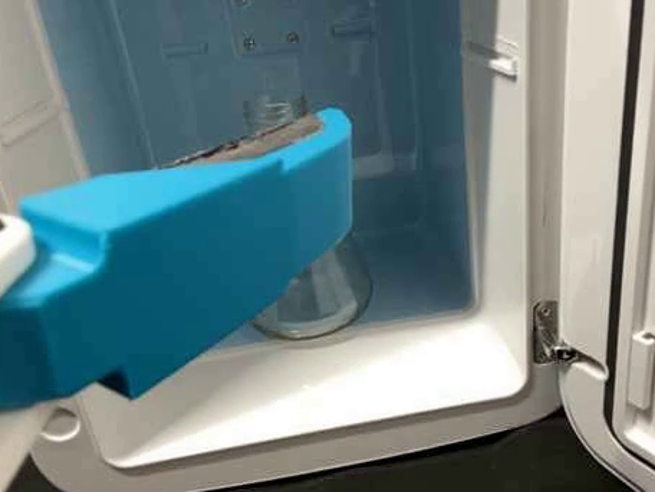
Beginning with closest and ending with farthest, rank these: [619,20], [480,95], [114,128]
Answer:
[619,20]
[480,95]
[114,128]

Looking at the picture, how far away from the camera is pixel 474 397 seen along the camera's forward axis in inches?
12.04

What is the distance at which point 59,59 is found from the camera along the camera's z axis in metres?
0.328

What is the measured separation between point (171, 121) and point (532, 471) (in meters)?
0.294

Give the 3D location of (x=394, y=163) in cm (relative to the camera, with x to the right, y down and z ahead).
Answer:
(4.6, -5.7, 42.2)

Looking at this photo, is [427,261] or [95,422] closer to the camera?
[95,422]

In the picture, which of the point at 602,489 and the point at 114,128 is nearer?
the point at 602,489

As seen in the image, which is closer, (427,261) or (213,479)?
(213,479)

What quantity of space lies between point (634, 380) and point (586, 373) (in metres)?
0.022

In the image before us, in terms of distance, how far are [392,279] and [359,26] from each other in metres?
0.160

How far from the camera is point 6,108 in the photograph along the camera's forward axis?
0.282m

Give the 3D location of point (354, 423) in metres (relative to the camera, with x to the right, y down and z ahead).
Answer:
(0.013, 0.085, 0.304)

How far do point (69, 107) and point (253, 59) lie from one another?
11.3 cm

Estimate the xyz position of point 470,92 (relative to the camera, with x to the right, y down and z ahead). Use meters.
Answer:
(0.070, -0.075, 0.299)

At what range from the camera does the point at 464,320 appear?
1.149 feet

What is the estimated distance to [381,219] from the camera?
1.458 ft

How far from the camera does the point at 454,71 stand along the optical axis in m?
0.321

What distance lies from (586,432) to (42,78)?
297 millimetres

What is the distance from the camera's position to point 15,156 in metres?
0.288

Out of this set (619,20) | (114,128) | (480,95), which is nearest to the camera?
(619,20)

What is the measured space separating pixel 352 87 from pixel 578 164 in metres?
0.201

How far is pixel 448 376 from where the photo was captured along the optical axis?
32.1 centimetres

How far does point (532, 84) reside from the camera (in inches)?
9.38
